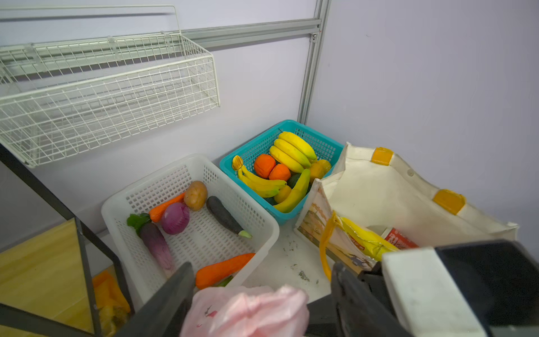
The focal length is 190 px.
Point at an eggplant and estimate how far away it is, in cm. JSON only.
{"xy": [214, 205], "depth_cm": 51.6}
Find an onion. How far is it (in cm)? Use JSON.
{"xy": [175, 220], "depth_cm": 46.2}
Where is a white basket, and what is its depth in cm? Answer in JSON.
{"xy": [206, 243], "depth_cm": 48.3}
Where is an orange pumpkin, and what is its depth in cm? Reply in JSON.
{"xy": [264, 163], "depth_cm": 61.4}
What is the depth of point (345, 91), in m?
0.63
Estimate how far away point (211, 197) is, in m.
0.53
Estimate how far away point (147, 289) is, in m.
0.33
